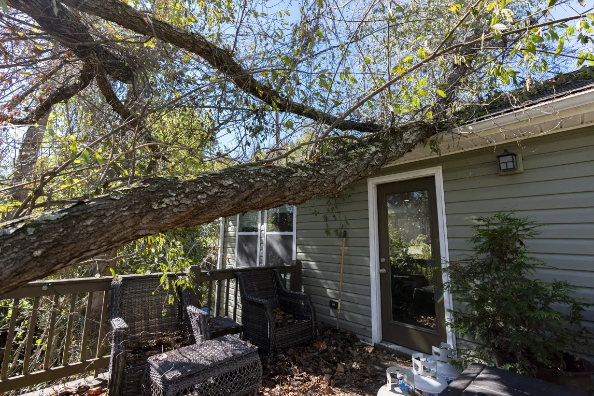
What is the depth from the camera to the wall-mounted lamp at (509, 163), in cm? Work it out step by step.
Opposite edges: (497, 162), (522, 162)
Actual span parallel to the image plane ~ 24.5 cm
Apparent span = 522 - 497 = 25 px
Focal length ~ 290 px
Depth = focal length * actual span / apparent span = 290 * 24.5 / 25 = 284.2 cm
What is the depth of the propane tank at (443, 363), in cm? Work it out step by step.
Opposite edges: (440, 343), (453, 380)
Actual span parallel to the image plane ~ 34.9 cm
Apparent span = sqrt((453 - 440)**2 + (380 - 343)**2) = 39 px
Depth = focal length * actual span / apparent span = 290 * 34.9 / 39 = 259.5 cm
